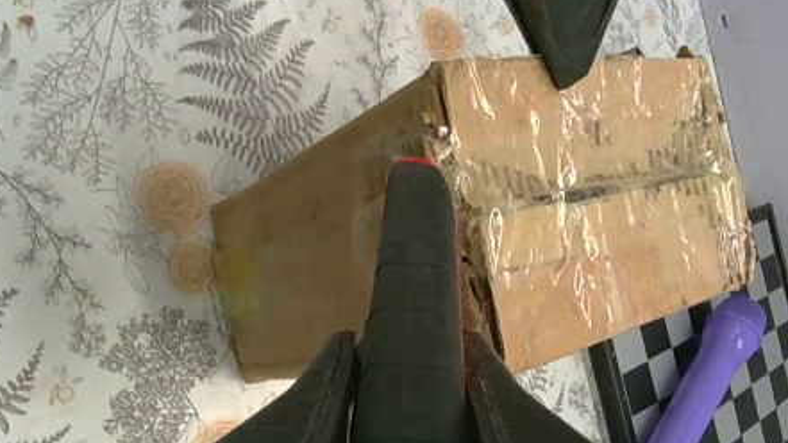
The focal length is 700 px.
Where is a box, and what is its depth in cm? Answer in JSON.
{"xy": [597, 190], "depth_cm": 26.6}
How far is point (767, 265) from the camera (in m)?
0.714
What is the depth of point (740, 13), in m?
0.739
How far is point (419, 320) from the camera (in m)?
0.124
